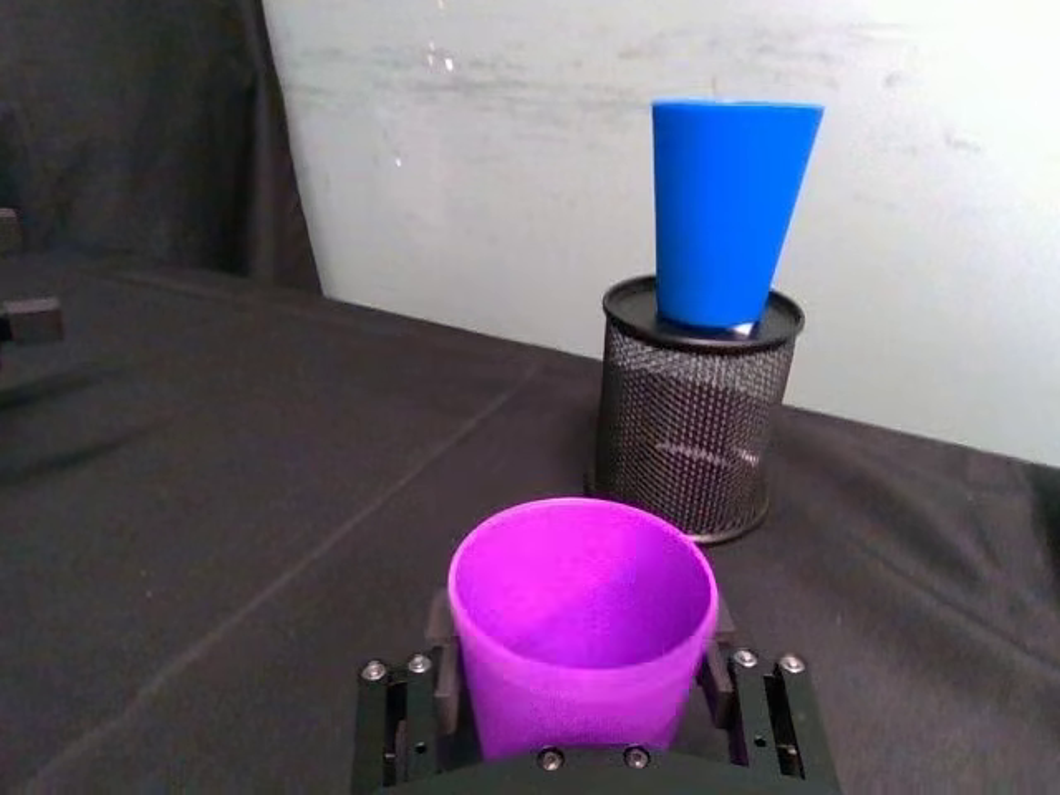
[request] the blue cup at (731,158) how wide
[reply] Somewhere near 0.050 meters.
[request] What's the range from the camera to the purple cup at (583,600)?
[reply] The purple cup at (583,600) sits about 0.165 meters away.
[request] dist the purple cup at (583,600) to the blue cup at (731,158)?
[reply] roughly 0.159 meters
